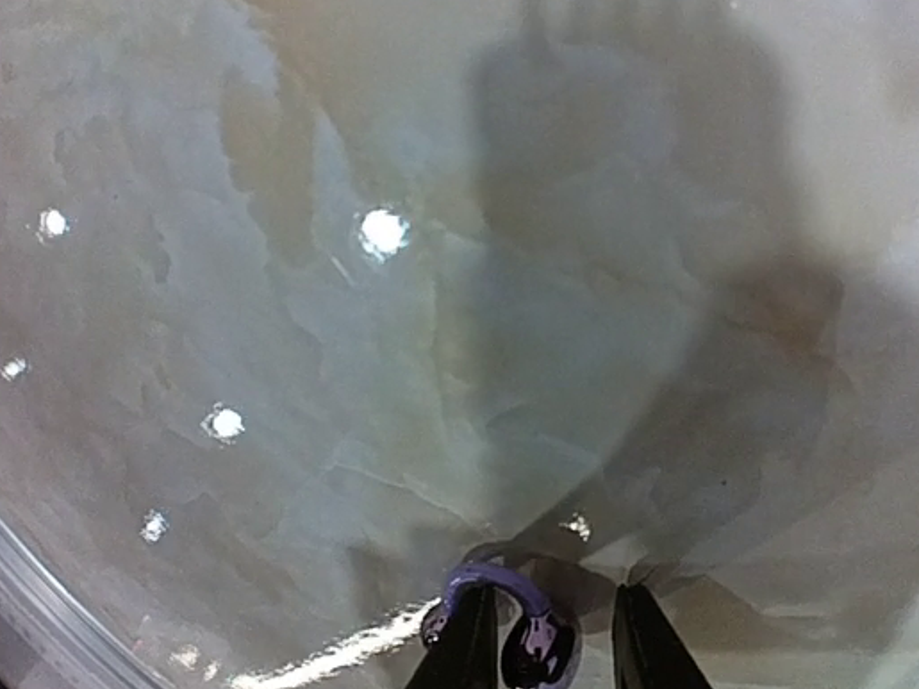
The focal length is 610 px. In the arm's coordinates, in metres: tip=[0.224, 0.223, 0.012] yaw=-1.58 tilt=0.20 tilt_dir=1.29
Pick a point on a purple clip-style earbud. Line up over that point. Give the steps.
Purple clip-style earbud: pixel (541, 645)
Where the gripper would land: (554, 611)
Error right in the image ≈ -0.002 m
Error up in the image ≈ -0.006 m
Image right, in the arm's axes = (cos(yaw), sin(yaw)) = (cos(-1.58), sin(-1.58)) = (-0.009, -1.000)
Image up, in the arm's axes = (-sin(yaw), cos(yaw)) = (1.000, -0.009)
Move = error right × image right + error up × image up = -0.002 × (-0.009, -1.000) + (-0.006) × (1.000, -0.009) = (-0.006, 0.002) m
Target = tip + move = (0.224, 0.223) + (-0.006, 0.002) = (0.218, 0.225) m
Distance to move = √((-0.006)² + 0.002²) = 0.006 m
Already lined up (within 0.02 m)? 0.006 < 0.02, so yes
